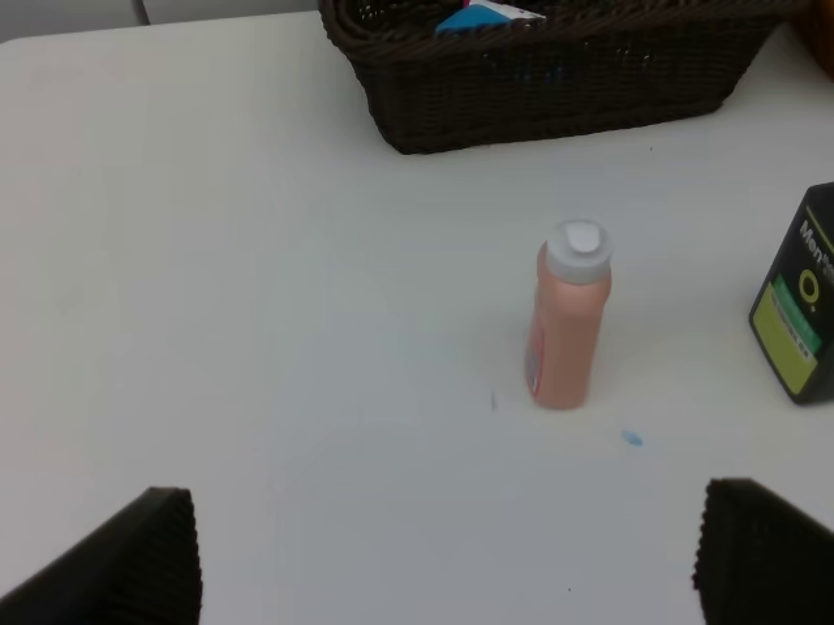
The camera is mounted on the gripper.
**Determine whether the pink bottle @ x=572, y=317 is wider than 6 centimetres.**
No

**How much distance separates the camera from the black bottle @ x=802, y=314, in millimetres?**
Approximately 390 millimetres

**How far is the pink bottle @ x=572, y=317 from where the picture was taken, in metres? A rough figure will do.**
Approximately 0.36 metres

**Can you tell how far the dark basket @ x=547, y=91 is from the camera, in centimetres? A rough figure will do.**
Approximately 51 centimetres

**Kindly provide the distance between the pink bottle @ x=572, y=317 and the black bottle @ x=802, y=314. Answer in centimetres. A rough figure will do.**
Approximately 12 centimetres

